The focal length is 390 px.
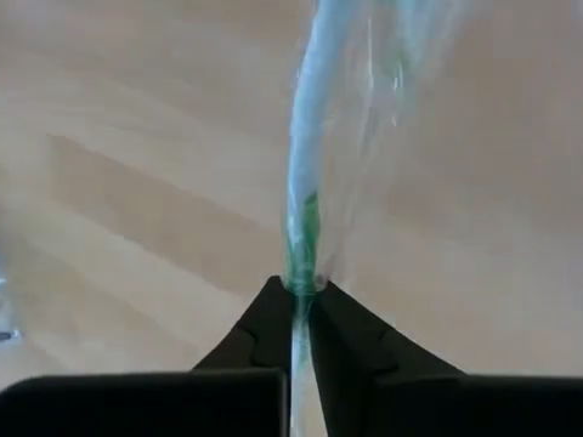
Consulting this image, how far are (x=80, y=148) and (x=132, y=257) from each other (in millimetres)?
79

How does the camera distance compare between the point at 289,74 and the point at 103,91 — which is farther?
the point at 103,91

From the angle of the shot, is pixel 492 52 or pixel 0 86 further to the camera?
pixel 0 86

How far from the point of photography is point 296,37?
6.84 inches

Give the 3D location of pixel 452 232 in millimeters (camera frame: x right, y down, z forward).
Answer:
(66, 6, 167)

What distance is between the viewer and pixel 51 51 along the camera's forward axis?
0.238 m

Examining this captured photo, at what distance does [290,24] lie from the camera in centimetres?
17.4

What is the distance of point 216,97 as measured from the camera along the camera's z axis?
7.75 inches

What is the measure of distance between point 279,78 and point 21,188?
226 millimetres

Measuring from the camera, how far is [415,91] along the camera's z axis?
0.160m

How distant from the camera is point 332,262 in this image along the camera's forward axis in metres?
0.192

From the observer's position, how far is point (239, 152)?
0.199 m

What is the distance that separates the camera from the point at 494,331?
0.169m

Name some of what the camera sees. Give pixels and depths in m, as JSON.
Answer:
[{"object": "green toothbrush", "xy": [305, 182], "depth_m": 0.188}]

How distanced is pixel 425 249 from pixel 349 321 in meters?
0.105

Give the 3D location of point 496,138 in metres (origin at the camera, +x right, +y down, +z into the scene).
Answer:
(0.077, -0.030, 0.153)

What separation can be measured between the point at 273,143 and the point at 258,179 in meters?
0.020
